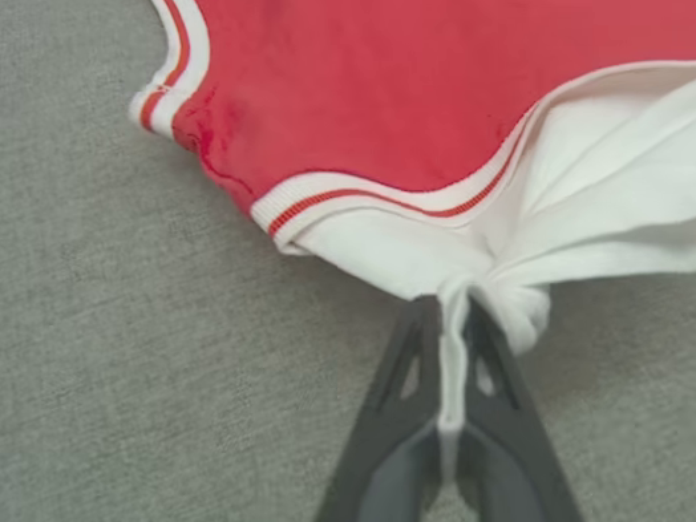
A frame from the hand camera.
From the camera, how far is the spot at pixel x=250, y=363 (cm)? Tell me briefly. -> Somewhere near 18.1 cm.
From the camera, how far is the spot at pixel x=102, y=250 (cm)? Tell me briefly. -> Somewhere near 20.8 cm.
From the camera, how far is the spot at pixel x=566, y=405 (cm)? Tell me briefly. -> Somewhere near 16.6 cm.
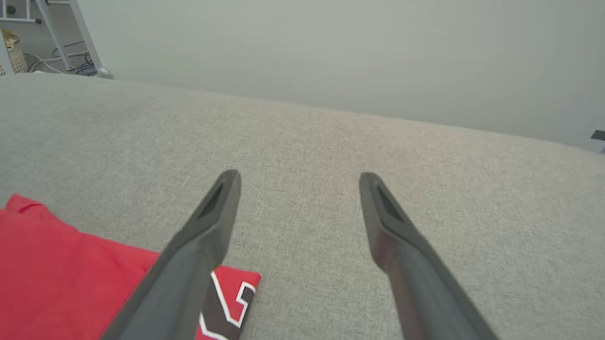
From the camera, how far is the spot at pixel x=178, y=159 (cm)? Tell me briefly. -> Somewhere near 32.2 cm.
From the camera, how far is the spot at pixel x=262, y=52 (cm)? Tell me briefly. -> Somewhere near 62.3 cm.
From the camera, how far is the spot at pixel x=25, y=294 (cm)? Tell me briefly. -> Somewhere near 18.0 cm.
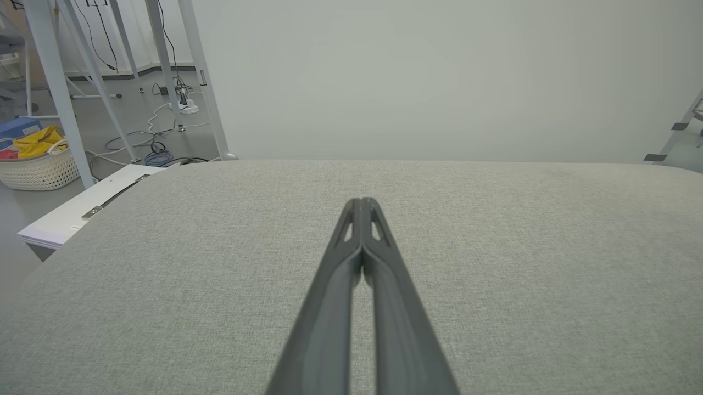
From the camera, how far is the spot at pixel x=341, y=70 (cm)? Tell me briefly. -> Somewhere near 59.7 cm.
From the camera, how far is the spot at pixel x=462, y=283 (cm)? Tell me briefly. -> Somewhere near 24.8 cm.
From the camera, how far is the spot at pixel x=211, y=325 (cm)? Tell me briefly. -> Somewhere near 21.9 cm.
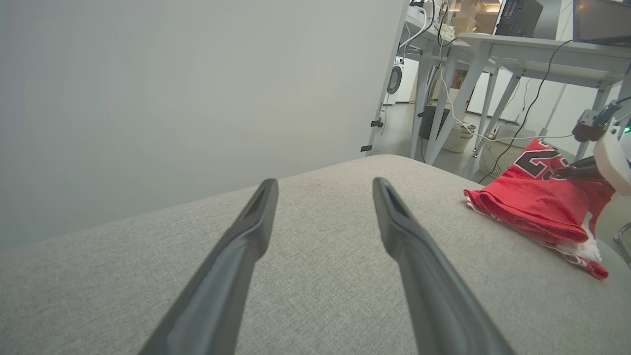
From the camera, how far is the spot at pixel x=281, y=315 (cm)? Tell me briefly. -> Somewhere near 17.4 cm.
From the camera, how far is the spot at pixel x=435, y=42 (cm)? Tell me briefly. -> Somewhere near 105.5 cm.
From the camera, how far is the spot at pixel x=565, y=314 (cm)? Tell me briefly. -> Somewhere near 22.0 cm.
